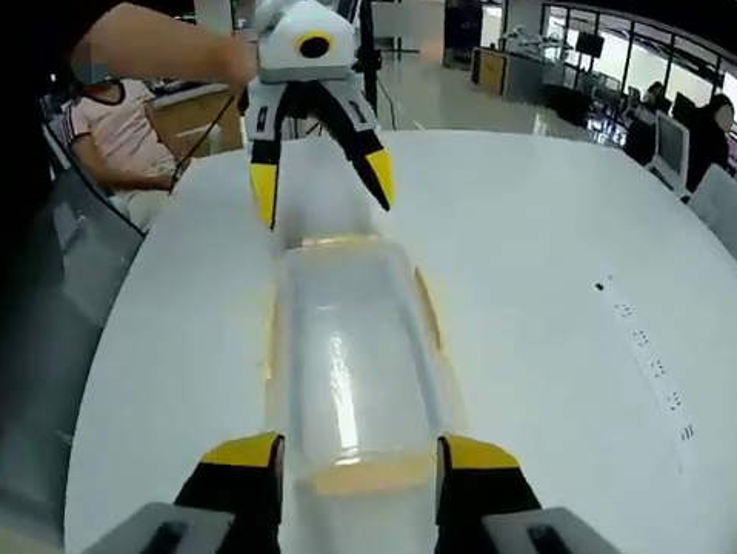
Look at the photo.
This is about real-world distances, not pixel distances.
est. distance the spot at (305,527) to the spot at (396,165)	20 inches
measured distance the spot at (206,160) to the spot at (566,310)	27 inches
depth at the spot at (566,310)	12 inches
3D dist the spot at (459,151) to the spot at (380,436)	21 inches
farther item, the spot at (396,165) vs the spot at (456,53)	the spot at (456,53)
